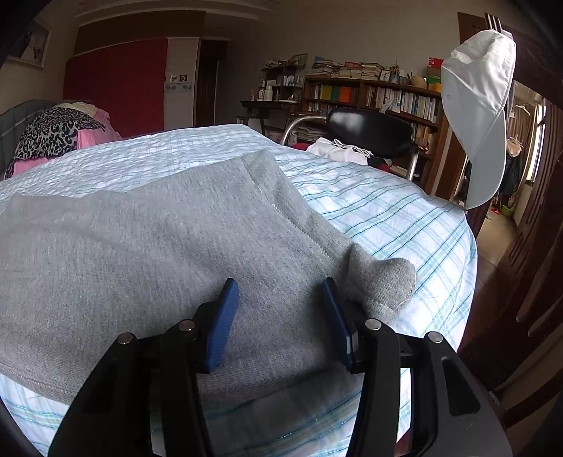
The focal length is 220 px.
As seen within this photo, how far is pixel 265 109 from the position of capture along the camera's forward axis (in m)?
3.14

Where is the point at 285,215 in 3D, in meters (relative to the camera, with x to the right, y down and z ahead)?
(0.005, -0.010, 0.155)

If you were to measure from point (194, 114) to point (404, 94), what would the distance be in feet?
11.17

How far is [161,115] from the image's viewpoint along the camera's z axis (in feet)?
8.79

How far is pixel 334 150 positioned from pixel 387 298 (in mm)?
694

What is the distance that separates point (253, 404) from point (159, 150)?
60.4 centimetres

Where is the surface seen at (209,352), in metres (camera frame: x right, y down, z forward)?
(-0.024, 0.043, 0.065)

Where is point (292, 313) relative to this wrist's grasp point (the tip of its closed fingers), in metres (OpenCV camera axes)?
(0.006, 0.006, -0.026)

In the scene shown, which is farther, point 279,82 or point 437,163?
point 279,82

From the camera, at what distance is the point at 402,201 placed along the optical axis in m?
0.20

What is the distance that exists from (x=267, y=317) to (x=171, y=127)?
392.2 centimetres

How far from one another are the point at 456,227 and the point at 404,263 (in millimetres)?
147

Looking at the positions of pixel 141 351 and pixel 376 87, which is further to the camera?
pixel 376 87

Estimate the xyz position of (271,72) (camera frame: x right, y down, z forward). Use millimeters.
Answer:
(-119, -2423, 2685)

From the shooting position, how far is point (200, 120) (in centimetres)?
395.2

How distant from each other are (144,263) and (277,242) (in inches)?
3.39

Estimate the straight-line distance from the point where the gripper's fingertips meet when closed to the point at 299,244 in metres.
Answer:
0.03

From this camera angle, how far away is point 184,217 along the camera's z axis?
15.0 cm

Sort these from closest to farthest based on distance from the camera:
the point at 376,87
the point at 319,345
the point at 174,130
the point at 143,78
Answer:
1. the point at 319,345
2. the point at 174,130
3. the point at 376,87
4. the point at 143,78

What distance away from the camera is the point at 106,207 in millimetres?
157

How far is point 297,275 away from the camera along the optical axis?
11.8cm

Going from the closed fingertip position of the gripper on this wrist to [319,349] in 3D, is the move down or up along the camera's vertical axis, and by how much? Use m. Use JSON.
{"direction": "down", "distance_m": 0.020}

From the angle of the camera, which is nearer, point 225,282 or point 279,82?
point 225,282

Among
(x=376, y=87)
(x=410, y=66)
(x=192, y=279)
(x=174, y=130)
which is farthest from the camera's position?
(x=376, y=87)

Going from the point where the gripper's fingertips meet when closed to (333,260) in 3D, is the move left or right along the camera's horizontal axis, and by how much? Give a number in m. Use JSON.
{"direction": "right", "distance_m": 0.031}

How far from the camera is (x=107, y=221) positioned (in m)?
0.14

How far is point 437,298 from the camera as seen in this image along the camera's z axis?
11.3cm
